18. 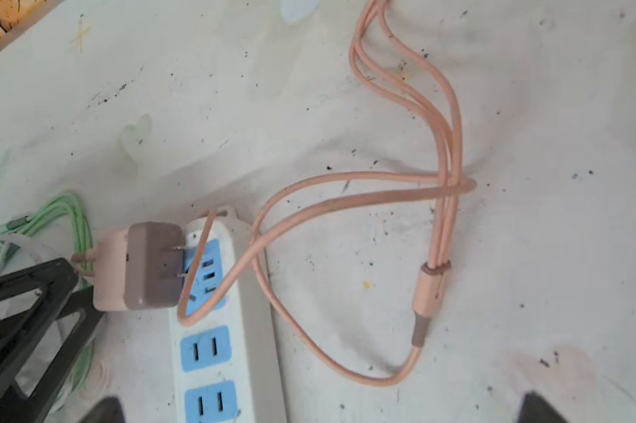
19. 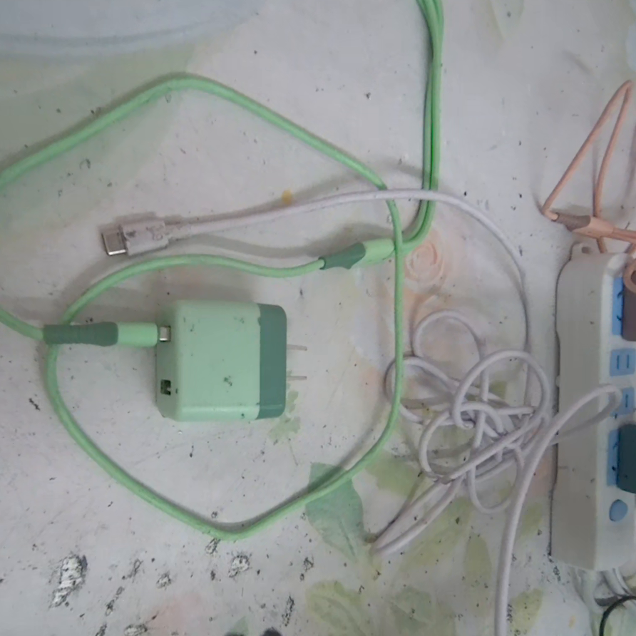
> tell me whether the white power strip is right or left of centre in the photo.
right
